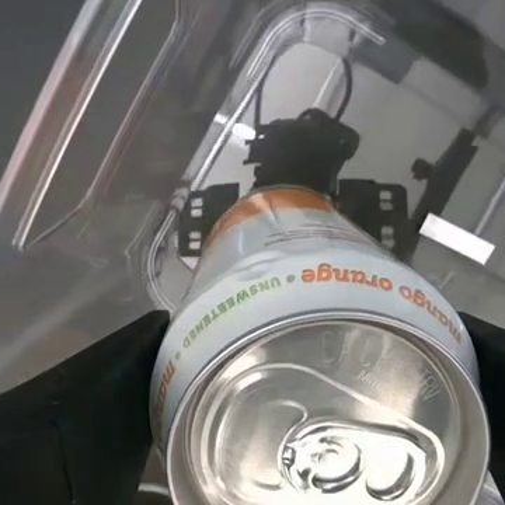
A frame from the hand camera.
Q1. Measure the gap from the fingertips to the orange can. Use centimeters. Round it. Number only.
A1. 3

